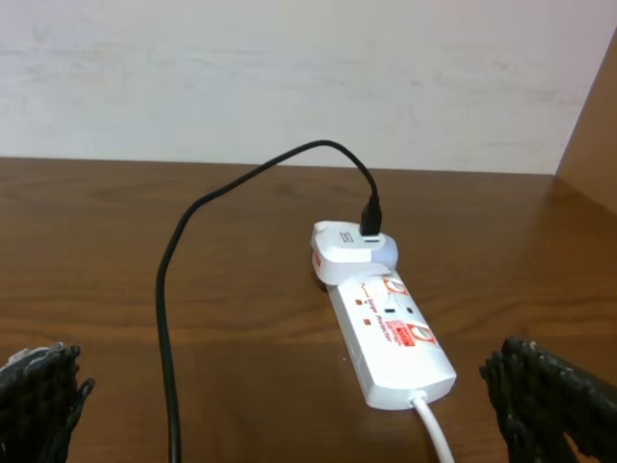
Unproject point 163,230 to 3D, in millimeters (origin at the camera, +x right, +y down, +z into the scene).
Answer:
(-159, -1, 446)

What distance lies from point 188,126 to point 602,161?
0.595 m

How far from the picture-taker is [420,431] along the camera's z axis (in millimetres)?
271

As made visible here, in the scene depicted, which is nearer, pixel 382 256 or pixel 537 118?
pixel 382 256

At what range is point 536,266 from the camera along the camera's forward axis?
462mm

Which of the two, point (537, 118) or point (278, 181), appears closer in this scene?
point (278, 181)

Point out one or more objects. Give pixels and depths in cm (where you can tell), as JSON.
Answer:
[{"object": "light wall", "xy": [228, 79], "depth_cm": 54.6}, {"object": "charger cable", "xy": [163, 322]}, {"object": "socket", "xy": [388, 322], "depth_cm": 31.6}]

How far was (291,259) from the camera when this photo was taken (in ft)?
1.385

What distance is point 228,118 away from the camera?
573 millimetres

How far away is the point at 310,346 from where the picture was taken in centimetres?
32.2

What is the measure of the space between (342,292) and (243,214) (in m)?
0.197

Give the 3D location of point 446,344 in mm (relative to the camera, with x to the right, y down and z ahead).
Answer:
(111, 91, 348)

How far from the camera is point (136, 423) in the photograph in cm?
25.2

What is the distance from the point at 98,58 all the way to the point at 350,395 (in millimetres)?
491

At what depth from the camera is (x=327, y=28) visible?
536mm

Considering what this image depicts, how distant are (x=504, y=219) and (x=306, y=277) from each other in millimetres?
303

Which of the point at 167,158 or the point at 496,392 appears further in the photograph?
the point at 167,158

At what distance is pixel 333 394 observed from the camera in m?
0.287
